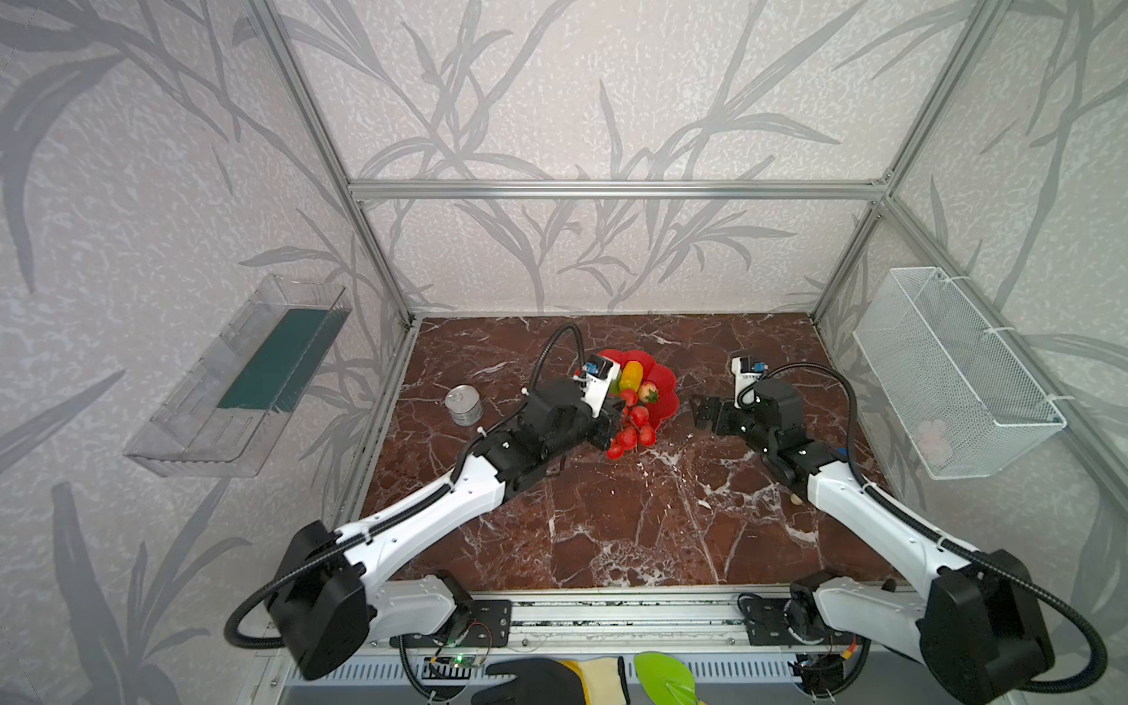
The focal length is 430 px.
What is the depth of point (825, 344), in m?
1.238
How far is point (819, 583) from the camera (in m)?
0.661
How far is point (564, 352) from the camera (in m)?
1.161
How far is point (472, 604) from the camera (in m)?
0.681
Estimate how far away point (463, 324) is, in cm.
122.8
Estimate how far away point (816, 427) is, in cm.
101.7
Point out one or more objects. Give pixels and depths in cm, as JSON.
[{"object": "silver tin can", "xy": [463, 402], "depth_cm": 98.8}]
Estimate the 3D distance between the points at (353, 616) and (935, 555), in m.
0.585
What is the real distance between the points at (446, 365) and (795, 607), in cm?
91.0
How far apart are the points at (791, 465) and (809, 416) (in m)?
0.483
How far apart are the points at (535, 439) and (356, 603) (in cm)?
25.8
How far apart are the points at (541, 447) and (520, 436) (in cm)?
3.8
